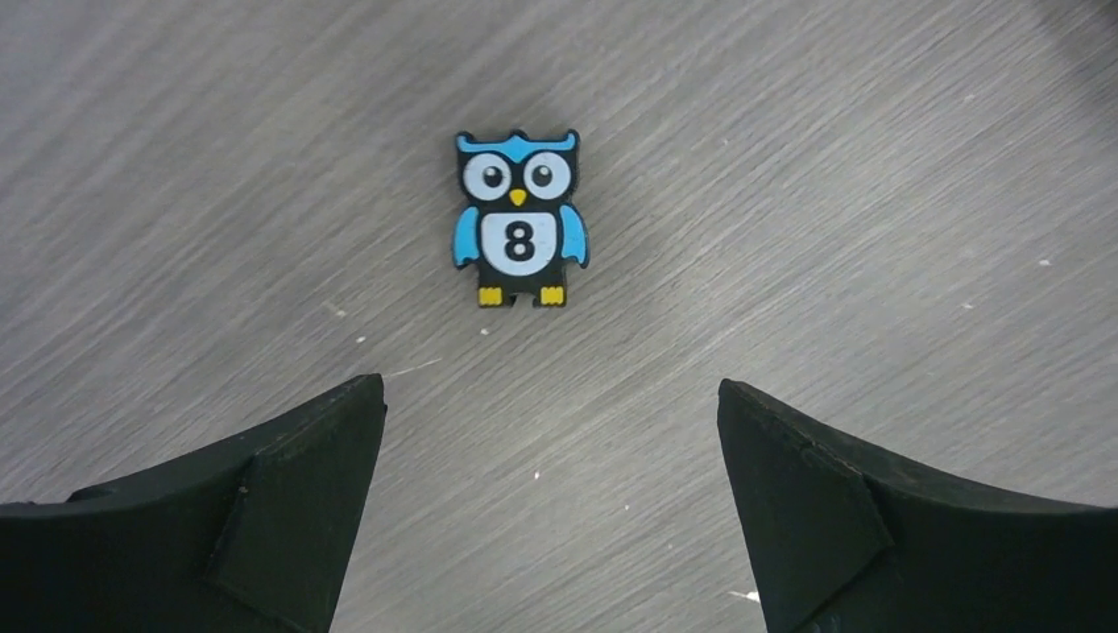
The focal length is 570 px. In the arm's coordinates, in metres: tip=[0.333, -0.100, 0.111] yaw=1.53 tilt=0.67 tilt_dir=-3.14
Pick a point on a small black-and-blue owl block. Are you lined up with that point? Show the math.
Small black-and-blue owl block: at (522, 227)
Going straight down, the gripper lands at: (561, 314)
Gap right in the image ≈ -0.015 m
Gap up in the image ≈ 0.038 m
Image right, in the arm's axes = (cos(yaw), sin(yaw)) = (cos(1.53), sin(1.53)) = (0.041, 0.999)
Image up, in the arm's axes = (-sin(yaw), cos(yaw)) = (-0.999, 0.041)
Move = gap right × image right + gap up × image up = -0.015 × (0.041, 0.999) + 0.038 × (-0.999, 0.041) = (-0.039, -0.013) m
Target = tip + move = (0.333, -0.100) + (-0.039, -0.013) = (0.294, -0.113) m
Distance to move = √((-0.039)² + (-0.013)²) = 0.041 m
Lined up (within 0.02 m)? 0.041 ≥ 0.02, so no
